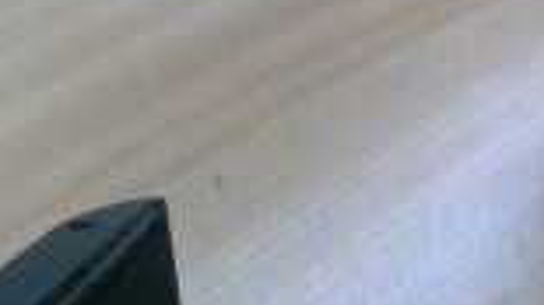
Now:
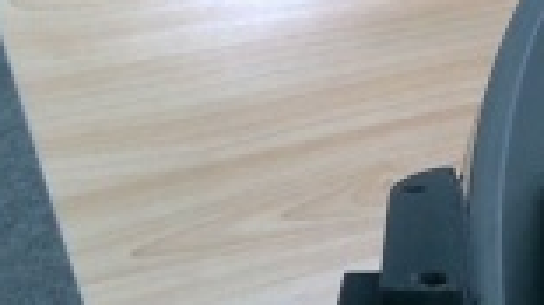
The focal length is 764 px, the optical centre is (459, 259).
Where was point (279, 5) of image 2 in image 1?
out of view
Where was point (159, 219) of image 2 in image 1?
out of view
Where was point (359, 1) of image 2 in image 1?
out of view
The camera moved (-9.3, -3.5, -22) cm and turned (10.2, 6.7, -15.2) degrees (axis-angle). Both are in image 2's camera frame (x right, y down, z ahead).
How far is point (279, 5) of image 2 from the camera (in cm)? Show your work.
Same point in image 1: out of view, so can't triangulate
Depth ≈ 46.4 cm
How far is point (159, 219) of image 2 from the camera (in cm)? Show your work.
Same point in image 1: out of view, so can't triangulate
Depth ≈ 38.2 cm
